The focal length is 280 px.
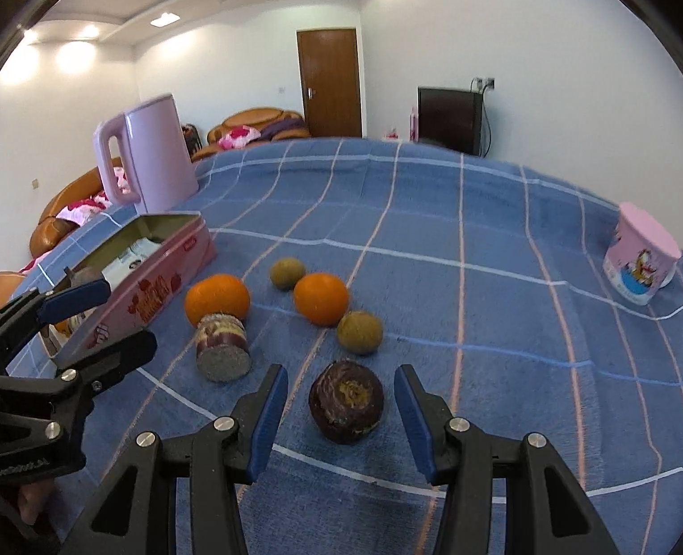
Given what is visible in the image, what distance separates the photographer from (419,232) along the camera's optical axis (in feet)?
0.895

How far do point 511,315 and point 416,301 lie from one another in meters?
0.075

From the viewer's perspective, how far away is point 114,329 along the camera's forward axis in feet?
0.515

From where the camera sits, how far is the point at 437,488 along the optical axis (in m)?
0.093

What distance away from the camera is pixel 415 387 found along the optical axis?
3.65 inches

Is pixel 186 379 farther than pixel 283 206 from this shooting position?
No

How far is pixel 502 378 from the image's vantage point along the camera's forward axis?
13.5 centimetres

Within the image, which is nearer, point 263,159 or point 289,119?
point 263,159

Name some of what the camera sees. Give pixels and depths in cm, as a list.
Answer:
- dark purple round fruit (347, 407): 10.9 cm

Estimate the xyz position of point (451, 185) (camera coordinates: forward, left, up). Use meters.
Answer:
(0.313, -0.138, 0.118)

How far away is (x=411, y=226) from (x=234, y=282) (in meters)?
0.191

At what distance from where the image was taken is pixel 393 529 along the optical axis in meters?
0.080

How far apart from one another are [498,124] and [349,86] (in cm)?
318.2

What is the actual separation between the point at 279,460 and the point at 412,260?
18.7cm

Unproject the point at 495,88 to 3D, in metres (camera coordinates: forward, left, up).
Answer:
(1.081, -0.852, 1.077)

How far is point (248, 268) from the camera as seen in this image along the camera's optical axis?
23.8 cm

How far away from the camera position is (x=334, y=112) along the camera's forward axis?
12.104ft
